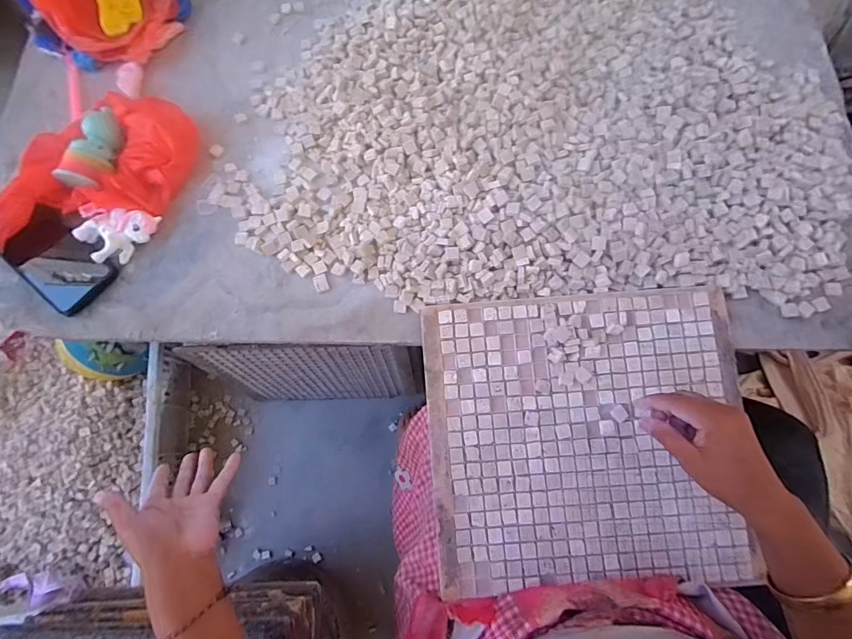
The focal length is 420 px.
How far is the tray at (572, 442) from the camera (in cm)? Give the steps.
Edges: (426, 405), (740, 405)
Actual size ≈ 34.5 cm
Apparent size = 740 - 426 = 314 px
Distance from the camera = focal length × actual size / apparent size = 420 × 34.5 / 314 = 46.1 cm
